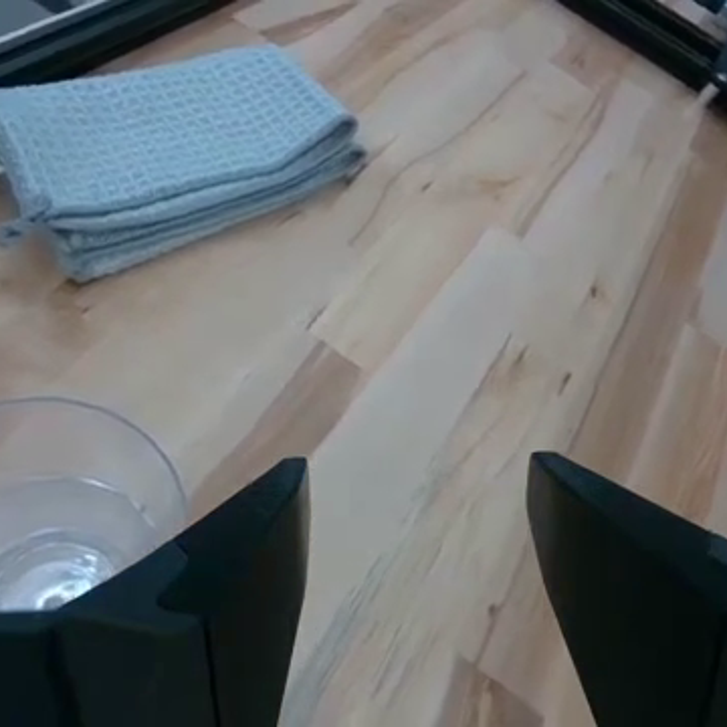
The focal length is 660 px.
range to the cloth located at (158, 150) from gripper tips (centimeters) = 27.1
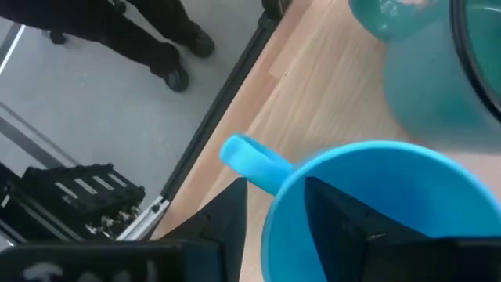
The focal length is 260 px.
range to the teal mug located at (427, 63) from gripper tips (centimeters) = 8.8
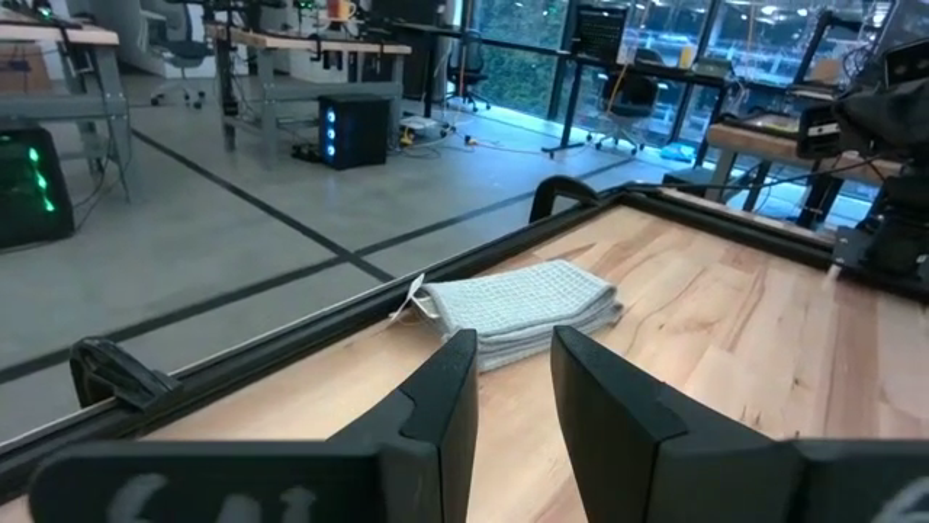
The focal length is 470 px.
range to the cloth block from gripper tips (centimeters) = 32.1
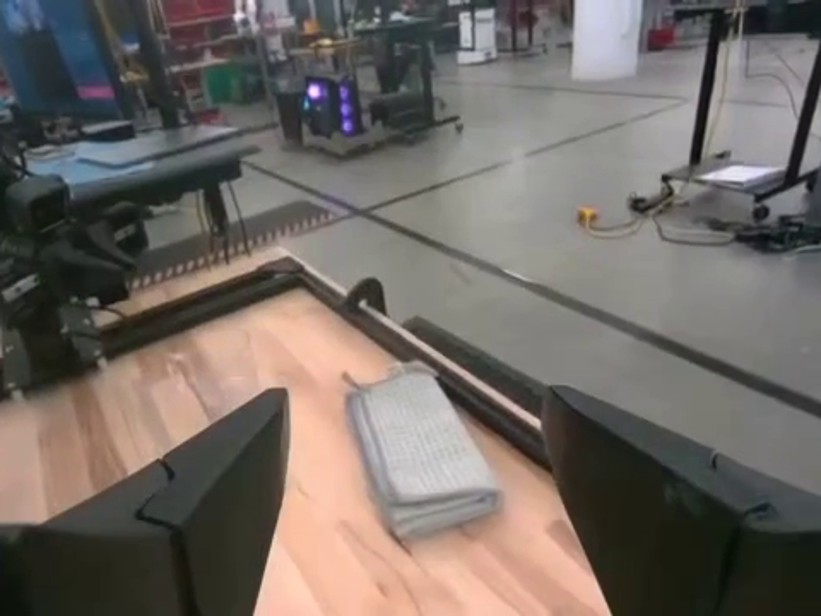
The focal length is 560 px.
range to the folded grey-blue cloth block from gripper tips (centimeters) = 42.5
